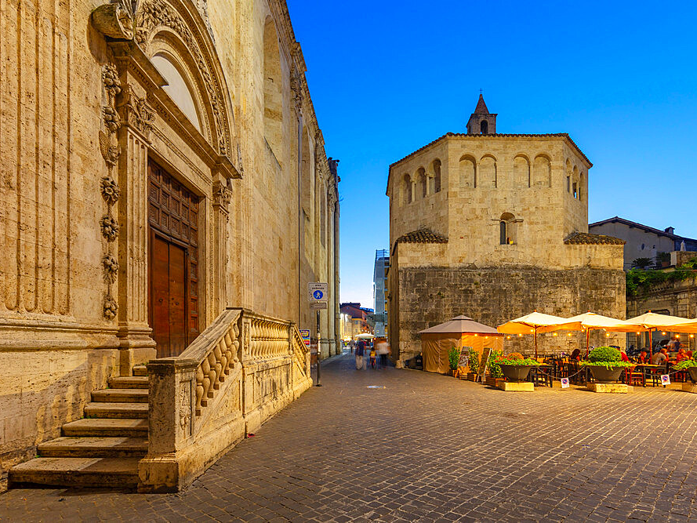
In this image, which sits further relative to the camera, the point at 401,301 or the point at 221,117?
the point at 401,301

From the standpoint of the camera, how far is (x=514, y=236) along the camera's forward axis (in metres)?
27.4

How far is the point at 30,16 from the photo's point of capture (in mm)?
5376

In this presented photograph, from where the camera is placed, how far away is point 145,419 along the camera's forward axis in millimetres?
5693

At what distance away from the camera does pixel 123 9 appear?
6.98 meters

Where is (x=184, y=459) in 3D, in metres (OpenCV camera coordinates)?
(-1.65, 1.99, 4.75)

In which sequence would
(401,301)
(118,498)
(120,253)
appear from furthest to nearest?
1. (401,301)
2. (120,253)
3. (118,498)

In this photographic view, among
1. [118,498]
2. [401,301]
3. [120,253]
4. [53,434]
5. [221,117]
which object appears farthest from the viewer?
[401,301]

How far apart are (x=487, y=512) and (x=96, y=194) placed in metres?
6.27

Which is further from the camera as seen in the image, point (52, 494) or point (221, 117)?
point (221, 117)

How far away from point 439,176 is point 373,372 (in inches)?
515

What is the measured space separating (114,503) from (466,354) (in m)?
16.5

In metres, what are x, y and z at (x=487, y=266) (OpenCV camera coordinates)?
(7.79, 0.27, 26.60)

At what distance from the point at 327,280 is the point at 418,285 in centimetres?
1676

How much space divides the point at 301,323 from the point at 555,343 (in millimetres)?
14049

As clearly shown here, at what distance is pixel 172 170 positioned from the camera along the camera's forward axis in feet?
31.4

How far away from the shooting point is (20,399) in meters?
4.83

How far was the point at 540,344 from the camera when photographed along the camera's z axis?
26.2m

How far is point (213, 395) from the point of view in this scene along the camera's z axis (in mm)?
6050

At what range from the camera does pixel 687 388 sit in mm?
14301

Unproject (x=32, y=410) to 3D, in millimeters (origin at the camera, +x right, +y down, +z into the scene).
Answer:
(-3334, 1573, 4972)

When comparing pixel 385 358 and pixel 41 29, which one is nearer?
pixel 41 29

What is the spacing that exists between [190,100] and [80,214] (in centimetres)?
551
